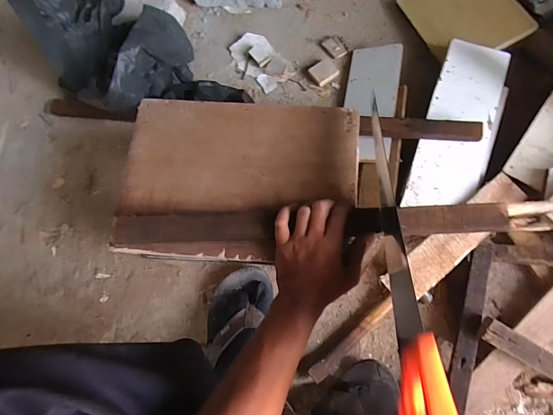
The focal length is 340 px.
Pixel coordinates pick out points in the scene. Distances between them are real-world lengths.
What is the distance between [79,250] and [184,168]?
36.8 centimetres

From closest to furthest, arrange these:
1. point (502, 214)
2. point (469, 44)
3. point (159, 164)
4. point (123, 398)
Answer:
point (123, 398)
point (502, 214)
point (159, 164)
point (469, 44)

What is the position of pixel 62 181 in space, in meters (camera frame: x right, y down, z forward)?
(-0.437, -0.054, 0.746)

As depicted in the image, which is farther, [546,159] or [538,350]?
[546,159]

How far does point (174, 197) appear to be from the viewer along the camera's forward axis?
470 mm

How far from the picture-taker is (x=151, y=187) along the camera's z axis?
474 mm

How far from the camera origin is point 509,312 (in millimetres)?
568

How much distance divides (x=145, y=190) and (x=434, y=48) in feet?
2.06

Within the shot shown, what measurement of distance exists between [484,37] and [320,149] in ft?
1.58

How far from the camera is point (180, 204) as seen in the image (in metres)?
0.47

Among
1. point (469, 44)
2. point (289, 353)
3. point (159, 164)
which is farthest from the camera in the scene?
point (469, 44)

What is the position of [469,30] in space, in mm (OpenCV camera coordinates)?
(397, -364, 672)

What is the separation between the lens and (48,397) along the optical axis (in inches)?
8.37

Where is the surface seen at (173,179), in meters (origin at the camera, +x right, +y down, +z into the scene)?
(-0.137, -0.038, 0.477)

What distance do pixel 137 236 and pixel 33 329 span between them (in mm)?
398

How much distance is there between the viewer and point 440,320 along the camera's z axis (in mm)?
588

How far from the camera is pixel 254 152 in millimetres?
479

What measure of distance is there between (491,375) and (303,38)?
757 millimetres

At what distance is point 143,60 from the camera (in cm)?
64.2

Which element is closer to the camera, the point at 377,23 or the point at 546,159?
the point at 546,159

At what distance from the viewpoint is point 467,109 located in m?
0.61

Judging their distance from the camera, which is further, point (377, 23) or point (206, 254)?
point (377, 23)

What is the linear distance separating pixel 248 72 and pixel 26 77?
51.1 cm
